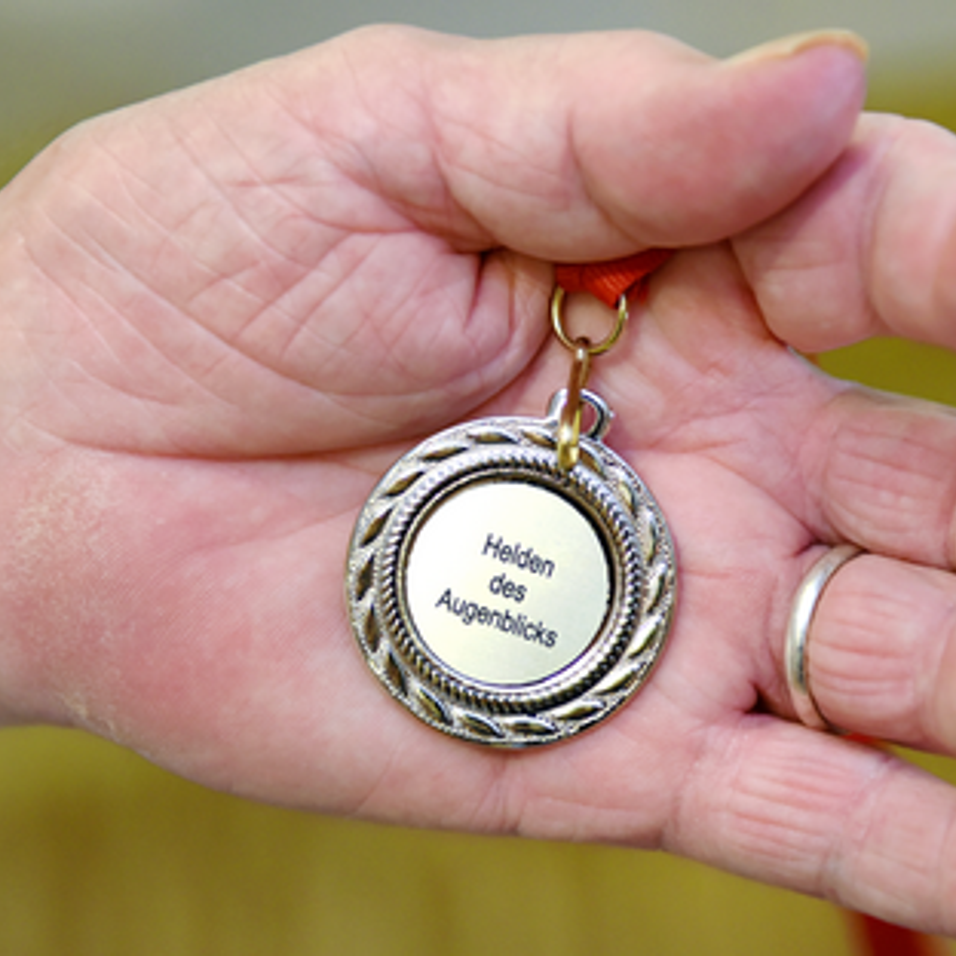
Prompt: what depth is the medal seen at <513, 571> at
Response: approximately 20.0 cm

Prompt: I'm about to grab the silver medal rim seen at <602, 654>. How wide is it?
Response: approximately 4.0 cm

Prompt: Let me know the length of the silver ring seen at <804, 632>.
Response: approximately 2.1 cm

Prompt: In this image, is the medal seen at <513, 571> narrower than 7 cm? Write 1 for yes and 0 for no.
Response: 1

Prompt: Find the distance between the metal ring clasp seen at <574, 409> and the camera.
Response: approximately 19.8 cm

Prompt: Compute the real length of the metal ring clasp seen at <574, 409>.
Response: approximately 2.1 cm

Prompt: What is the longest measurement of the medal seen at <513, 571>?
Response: approximately 6.5 cm

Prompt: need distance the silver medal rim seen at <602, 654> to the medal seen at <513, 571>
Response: approximately 1.5 cm

